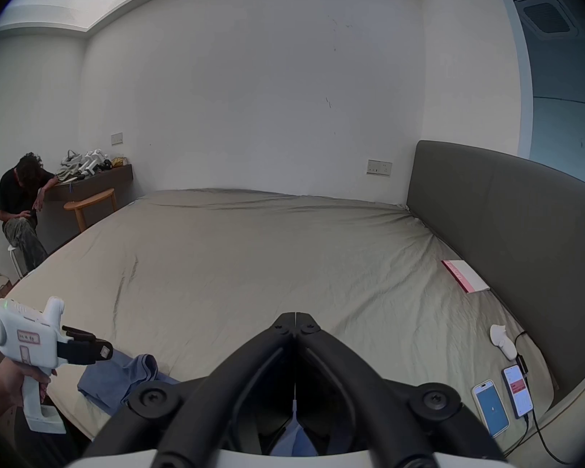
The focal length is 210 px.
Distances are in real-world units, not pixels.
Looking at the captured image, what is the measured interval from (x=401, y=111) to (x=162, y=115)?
174.8 centimetres

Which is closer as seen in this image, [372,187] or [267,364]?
[267,364]

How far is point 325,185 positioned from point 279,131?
48.3cm

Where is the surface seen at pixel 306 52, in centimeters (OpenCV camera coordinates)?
(8.3, -116.8, 98.2)

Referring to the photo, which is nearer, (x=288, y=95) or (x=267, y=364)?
(x=267, y=364)

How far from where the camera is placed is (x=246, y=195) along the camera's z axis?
133.0cm

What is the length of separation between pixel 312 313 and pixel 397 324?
0.23 m

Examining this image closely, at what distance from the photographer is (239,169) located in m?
1.37

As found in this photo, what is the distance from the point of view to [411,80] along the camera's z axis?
0.98m

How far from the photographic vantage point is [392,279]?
634mm

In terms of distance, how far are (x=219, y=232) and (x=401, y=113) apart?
135.9 cm

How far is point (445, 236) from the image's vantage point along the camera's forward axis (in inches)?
34.22

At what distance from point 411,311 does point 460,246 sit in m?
0.53

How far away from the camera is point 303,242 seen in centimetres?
83.8

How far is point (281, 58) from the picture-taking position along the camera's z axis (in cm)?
100.8

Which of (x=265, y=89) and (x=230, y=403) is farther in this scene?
(x=265, y=89)

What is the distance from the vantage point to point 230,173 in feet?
4.54

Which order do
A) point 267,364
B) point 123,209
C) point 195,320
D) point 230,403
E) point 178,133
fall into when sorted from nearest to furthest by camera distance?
point 230,403
point 267,364
point 195,320
point 123,209
point 178,133

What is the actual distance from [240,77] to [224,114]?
27.9 cm

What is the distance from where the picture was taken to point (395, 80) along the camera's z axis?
1005mm

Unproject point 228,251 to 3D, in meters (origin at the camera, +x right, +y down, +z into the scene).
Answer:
(-0.239, 0.068, 0.744)

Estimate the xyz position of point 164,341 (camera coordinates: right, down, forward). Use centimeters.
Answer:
(-30.0, 25.5, 37.9)

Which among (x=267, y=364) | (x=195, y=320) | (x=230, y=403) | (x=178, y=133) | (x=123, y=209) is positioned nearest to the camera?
(x=230, y=403)
